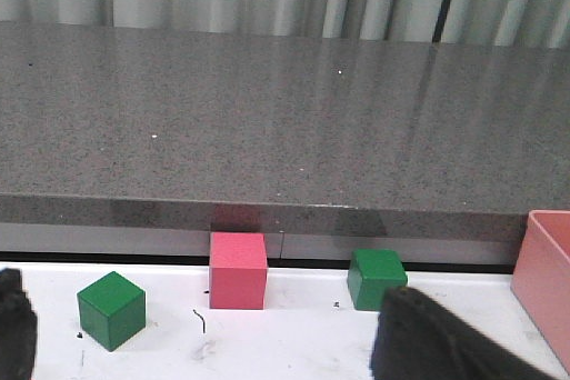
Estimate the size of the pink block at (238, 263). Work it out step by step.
Real span: about 8.1 cm
Edges: (238, 233), (238, 308)
Apparent span = 308 - 233 = 75 px
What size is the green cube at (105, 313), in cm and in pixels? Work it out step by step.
Real span: about 6.9 cm
Edges: (84, 329), (139, 289)
Apparent span = sqrt((139 - 84)^2 + (329 - 289)^2) = 68 px
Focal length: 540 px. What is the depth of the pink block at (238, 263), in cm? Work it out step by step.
Depth = focal length * real span / apparent span = 540 * 8.1 / 75 = 58.3 cm
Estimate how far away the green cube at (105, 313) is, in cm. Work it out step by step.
Depth = focal length * real span / apparent span = 540 * 6.9 / 68 = 54.8 cm
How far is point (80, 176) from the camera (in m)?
0.633
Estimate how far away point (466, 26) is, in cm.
115.8
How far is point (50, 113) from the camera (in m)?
0.764
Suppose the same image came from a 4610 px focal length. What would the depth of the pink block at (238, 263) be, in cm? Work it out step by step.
Depth = focal length * real span / apparent span = 4610 * 8.1 / 75 = 497.9 cm
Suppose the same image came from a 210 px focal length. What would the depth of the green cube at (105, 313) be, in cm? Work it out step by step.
Depth = focal length * real span / apparent span = 210 * 6.9 / 68 = 21.3 cm
